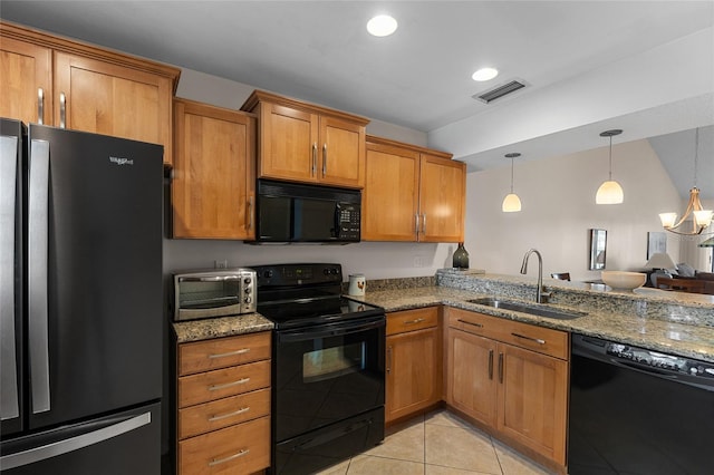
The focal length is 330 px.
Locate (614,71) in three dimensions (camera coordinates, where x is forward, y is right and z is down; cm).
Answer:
(212, 164, -106)

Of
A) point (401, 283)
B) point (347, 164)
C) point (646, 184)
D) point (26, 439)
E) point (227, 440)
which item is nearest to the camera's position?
point (26, 439)

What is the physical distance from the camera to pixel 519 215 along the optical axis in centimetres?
514

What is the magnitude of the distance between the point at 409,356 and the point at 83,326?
1.97 metres

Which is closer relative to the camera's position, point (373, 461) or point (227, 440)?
point (227, 440)

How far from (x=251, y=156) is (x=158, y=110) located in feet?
1.86

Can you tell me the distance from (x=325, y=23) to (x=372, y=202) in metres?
1.36

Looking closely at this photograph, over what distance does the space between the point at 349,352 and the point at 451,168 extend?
6.74 feet

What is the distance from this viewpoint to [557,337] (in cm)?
195

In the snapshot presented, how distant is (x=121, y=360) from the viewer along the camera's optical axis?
4.67ft

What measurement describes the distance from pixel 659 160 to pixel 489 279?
25.9ft

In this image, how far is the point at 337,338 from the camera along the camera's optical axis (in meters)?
2.08

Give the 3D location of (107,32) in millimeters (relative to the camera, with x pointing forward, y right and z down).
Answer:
(1867, -1401, -1150)

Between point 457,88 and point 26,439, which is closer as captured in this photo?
point 26,439

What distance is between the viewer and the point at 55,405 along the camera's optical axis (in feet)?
4.24

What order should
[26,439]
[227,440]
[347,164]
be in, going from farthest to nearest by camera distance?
[347,164]
[227,440]
[26,439]

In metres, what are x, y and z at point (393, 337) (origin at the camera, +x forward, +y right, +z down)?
(2.40, 0.26, 0.72)

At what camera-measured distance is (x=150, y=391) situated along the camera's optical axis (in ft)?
4.95

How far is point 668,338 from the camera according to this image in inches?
65.6

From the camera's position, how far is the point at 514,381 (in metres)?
2.17

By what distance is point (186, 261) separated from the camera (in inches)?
88.6

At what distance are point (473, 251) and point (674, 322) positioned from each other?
8.99 feet
